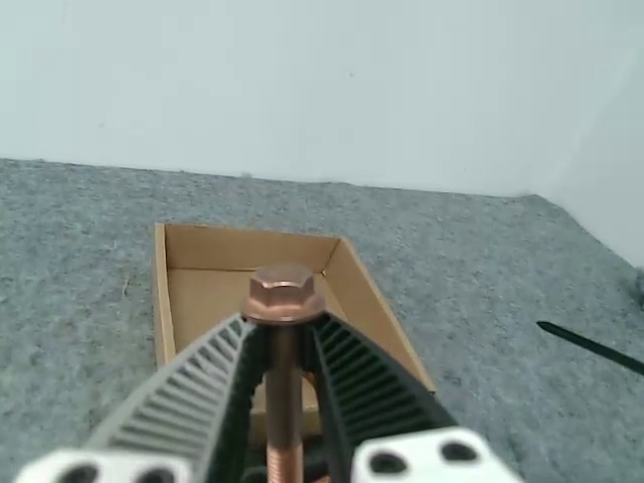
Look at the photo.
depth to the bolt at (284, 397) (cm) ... 12.5
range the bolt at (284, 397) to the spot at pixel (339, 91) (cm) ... 42.7
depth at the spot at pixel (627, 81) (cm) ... 64.2
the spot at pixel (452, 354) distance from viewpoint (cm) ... 36.9
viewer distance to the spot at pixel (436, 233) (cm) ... 54.2
